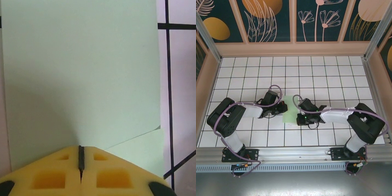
Q1. What tool-frame translation puts the tip on the paper at (x=79, y=55)?
A1. left: 1 mm, up: 39 mm, forward: 21 mm

